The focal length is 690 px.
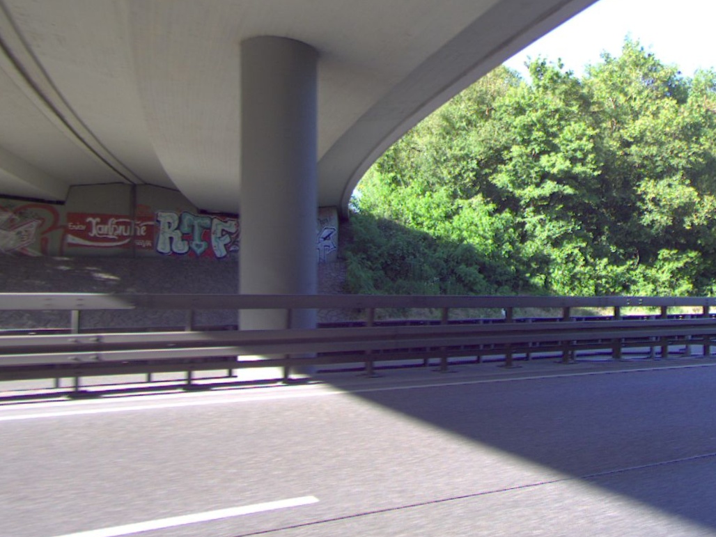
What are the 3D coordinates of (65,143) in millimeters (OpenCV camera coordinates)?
(-9730, -4015, 23306)

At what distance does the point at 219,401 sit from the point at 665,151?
36.4 metres

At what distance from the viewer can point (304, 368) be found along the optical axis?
10.1 m

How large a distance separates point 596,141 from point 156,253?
2316cm

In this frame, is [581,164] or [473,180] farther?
[473,180]

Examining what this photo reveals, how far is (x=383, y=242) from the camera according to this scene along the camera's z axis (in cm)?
3553

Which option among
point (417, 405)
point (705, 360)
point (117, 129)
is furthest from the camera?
point (117, 129)

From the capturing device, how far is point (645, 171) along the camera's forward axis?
3912 centimetres

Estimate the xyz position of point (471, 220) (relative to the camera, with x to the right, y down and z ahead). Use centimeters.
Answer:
(569, -231, 3418)

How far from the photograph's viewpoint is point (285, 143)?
10387 mm

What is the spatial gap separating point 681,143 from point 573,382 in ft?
106

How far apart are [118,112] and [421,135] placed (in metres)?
21.9

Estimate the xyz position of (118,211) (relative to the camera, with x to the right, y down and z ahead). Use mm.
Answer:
(-10253, -2359, 29872)

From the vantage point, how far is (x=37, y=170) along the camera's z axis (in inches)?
1019

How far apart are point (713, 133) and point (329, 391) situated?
38.6 metres

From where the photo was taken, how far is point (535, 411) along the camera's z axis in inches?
286

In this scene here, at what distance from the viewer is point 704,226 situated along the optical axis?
132 feet

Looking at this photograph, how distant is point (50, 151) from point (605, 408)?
22.1 m

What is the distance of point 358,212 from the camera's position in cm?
3686

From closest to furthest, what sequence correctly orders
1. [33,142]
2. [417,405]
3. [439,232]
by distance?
1. [417,405]
2. [33,142]
3. [439,232]

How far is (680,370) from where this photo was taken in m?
10.6

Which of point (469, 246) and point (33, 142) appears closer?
point (33, 142)
